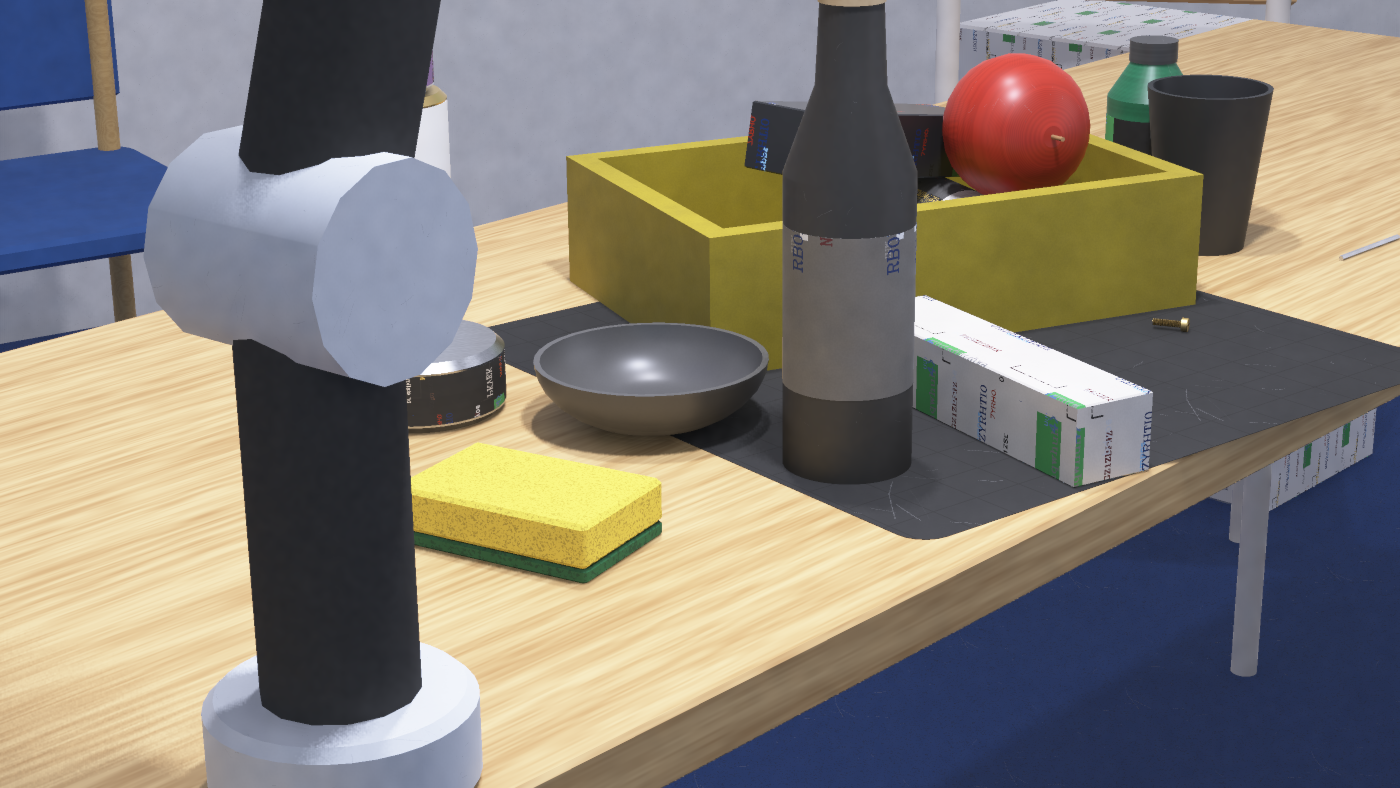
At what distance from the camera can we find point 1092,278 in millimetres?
1275

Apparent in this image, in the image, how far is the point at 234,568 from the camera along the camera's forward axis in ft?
3.182

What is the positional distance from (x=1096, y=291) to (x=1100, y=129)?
1.583 feet

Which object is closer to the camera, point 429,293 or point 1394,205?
point 429,293

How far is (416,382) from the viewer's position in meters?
1.110

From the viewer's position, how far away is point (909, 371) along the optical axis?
1053mm

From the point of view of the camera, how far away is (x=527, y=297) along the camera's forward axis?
4.387 feet

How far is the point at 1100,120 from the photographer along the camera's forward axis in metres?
1.763

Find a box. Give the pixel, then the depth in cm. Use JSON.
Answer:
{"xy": [1028, 398], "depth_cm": 106.3}

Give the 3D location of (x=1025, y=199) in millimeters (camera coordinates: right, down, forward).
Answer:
(174, -104, 1242)

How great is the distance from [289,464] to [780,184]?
2.295ft

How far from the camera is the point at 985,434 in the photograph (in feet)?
3.602

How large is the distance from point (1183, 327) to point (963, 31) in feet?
6.232

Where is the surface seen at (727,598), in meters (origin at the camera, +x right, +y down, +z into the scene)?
(0.011, 0.082, 0.936)

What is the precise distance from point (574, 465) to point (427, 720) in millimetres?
260

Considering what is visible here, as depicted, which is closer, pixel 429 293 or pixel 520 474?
pixel 429 293

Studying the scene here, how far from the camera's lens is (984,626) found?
266.2cm
